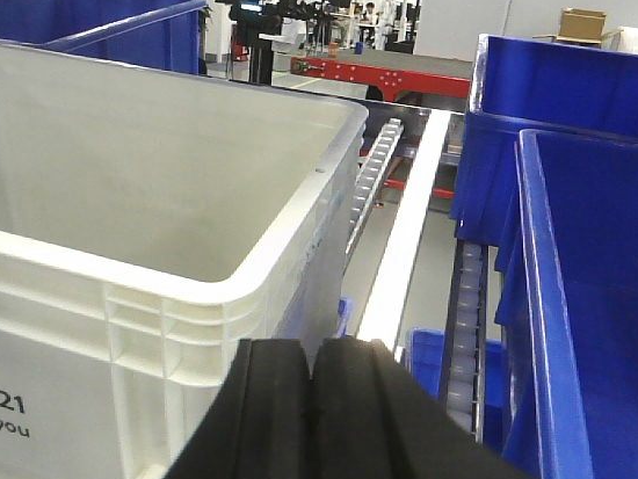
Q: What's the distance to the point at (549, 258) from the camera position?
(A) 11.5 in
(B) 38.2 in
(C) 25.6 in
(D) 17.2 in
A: D
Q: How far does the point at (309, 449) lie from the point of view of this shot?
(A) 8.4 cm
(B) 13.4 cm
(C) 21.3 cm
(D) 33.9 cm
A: A
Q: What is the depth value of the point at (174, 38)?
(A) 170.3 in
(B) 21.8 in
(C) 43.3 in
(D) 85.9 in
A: C
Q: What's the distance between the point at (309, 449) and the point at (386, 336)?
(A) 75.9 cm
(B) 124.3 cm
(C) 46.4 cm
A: C
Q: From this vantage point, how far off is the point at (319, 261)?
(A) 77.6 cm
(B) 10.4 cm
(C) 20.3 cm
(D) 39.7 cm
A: D
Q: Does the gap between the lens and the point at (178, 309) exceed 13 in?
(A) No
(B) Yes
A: A
